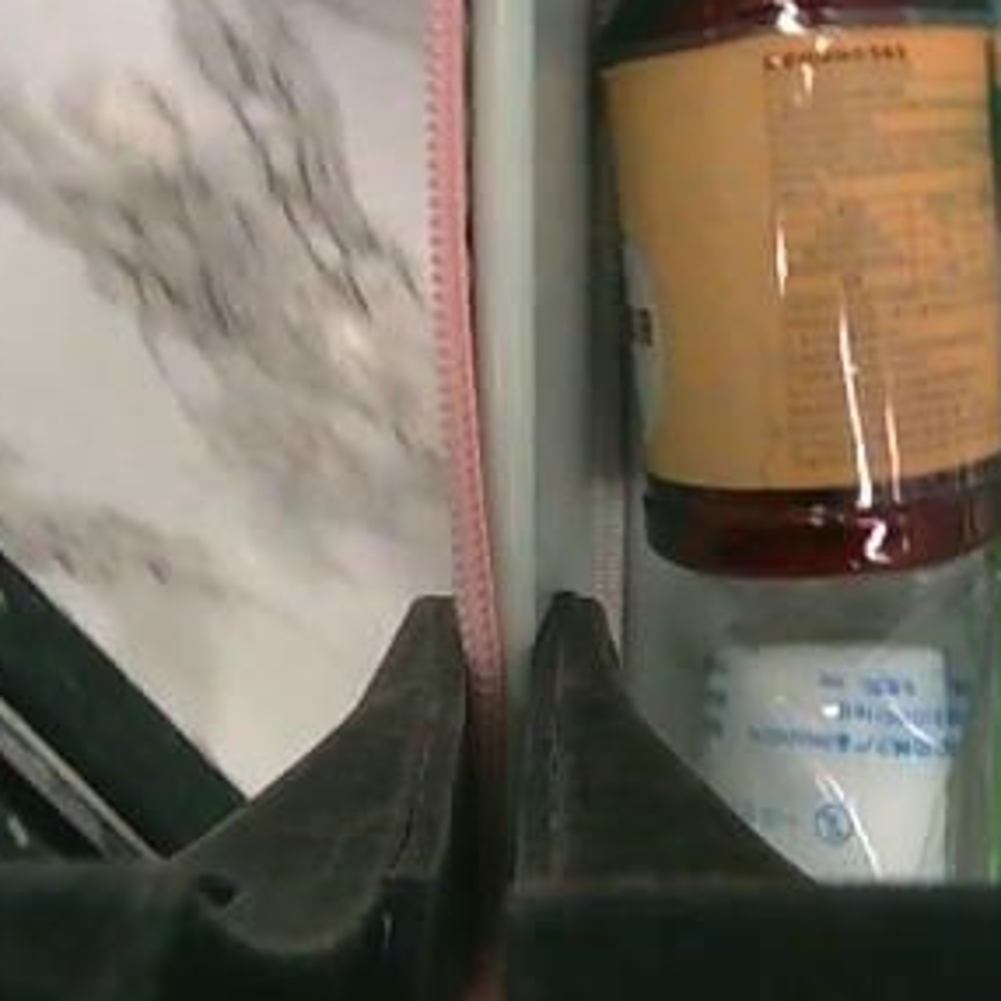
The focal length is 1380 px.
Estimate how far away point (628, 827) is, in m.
0.084
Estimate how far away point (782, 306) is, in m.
0.145
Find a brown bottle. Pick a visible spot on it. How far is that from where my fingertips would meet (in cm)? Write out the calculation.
Where the fingertips would meet: pixel (516, 634), depth ≈ 14.9 cm
Brown bottle: pixel (792, 50), depth ≈ 14.1 cm
Ahead = object depth - fingertip depth = 14.1 - 14.9 = -0.8 cm
Right of the fingertips ≈ 2.9 cm
Down from the fingertips ≈ -6.1 cm
Straight-line distance = √(ahead² + right² + down²) = √((-0.8)² + 2.9² + (-6.1)²) = 6.8 cm
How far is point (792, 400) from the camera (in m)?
0.147
